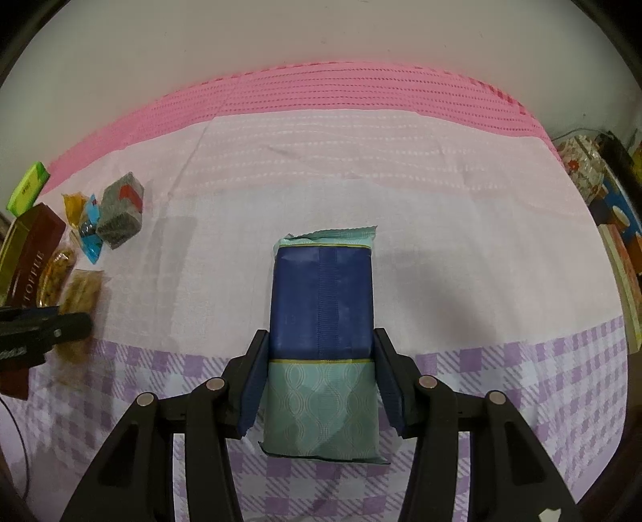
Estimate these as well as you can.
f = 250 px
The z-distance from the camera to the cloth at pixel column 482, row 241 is 14 cm.
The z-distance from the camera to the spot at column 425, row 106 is 21 cm.
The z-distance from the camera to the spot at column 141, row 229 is 16 cm.
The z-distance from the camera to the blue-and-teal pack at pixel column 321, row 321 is 11 cm.
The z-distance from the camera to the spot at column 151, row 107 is 27 cm.
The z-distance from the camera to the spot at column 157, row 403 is 6 cm.
